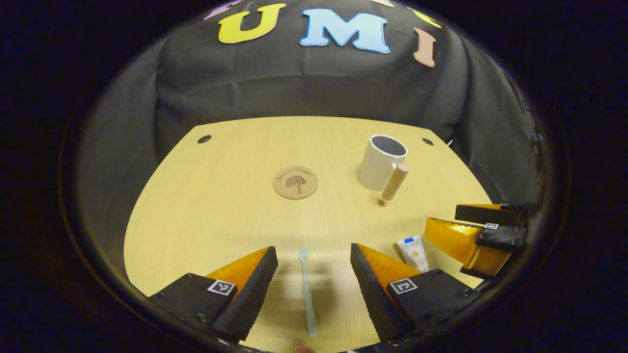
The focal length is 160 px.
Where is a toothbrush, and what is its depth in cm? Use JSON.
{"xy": [301, 255], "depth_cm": 22.2}
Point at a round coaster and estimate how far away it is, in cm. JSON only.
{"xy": [295, 180], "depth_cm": 33.5}
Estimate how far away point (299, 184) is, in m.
0.328
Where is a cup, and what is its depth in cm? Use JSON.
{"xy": [374, 169], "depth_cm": 29.9}
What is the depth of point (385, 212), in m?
0.292
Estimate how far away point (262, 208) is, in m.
0.283
